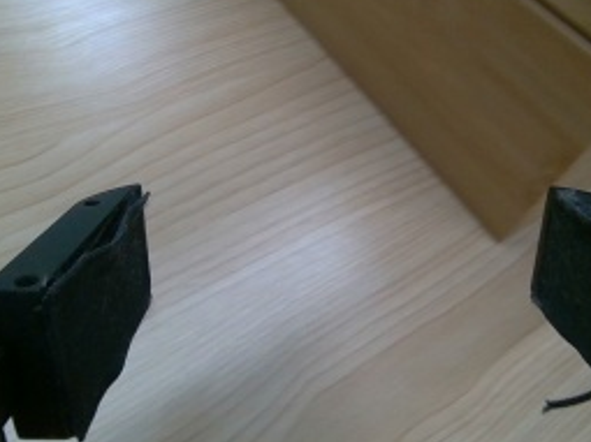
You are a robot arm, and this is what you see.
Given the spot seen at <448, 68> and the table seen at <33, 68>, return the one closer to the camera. The spot seen at <448, 68>
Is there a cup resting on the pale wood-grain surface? No, there is not.
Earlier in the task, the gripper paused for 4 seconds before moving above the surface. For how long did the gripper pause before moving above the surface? The gripper paused for 4 seconds.
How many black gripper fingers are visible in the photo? There are two black gripper fingers visible.
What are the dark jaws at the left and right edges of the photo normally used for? They are normally used for grasping and holding objects.
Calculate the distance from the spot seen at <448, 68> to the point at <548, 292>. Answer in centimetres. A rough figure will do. 10 centimeters
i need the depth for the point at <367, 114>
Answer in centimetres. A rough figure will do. 21 centimeters
